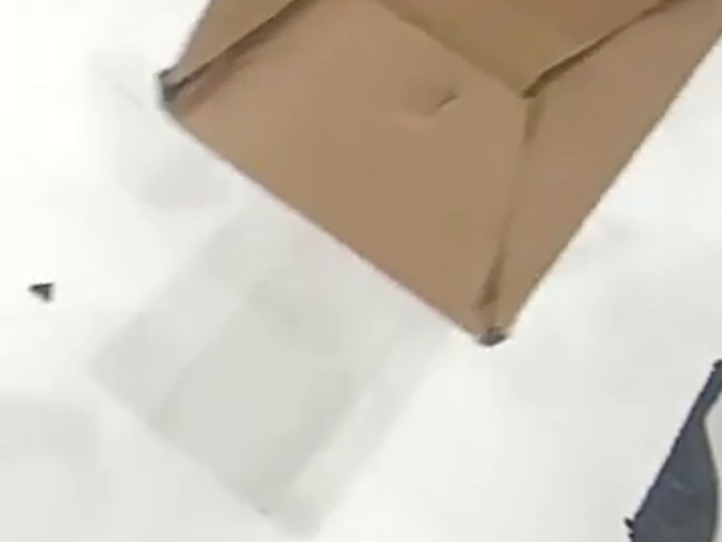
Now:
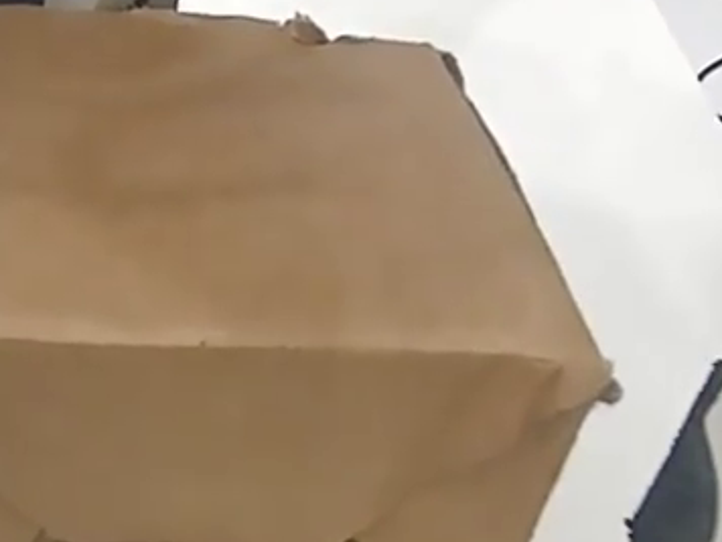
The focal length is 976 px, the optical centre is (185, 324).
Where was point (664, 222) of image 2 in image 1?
out of view
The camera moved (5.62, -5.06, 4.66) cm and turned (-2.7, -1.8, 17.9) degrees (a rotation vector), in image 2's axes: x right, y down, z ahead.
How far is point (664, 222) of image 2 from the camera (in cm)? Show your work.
In image 1: out of view, so can't triangulate
Depth by eye ≈ 33.4 cm
